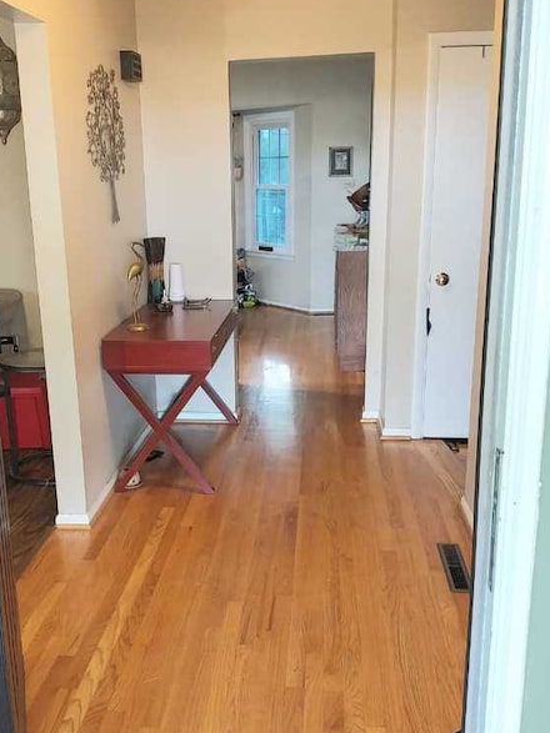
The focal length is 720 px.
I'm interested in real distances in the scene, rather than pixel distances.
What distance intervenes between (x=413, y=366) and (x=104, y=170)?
6.40 feet

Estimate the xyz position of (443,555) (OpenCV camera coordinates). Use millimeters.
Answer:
(657, 741, 2873)

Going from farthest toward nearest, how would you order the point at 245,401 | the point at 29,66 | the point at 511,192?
the point at 245,401, the point at 29,66, the point at 511,192

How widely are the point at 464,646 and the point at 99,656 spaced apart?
1.16m

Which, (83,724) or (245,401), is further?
(245,401)

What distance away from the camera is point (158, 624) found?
7.95ft

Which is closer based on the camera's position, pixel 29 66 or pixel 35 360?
pixel 29 66

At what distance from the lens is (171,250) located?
14.0 feet

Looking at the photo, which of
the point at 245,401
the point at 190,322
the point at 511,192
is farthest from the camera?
the point at 245,401

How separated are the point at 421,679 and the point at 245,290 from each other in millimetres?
6377

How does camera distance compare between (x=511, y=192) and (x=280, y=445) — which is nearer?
(x=511, y=192)

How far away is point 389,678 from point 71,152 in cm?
229

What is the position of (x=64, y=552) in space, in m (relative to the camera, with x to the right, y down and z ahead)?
(-0.87, 0.77, 2.92)

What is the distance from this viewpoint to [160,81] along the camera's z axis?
4.04 metres

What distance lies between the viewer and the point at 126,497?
11.2ft

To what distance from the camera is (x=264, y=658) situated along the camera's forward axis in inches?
88.7

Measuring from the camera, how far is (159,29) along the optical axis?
13.0ft

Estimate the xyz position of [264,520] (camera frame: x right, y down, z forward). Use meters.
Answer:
(-0.05, 0.68, 3.19)

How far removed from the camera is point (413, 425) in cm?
413

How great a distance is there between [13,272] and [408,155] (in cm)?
234

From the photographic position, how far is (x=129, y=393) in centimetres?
346

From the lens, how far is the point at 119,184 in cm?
366

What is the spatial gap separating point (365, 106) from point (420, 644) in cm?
597
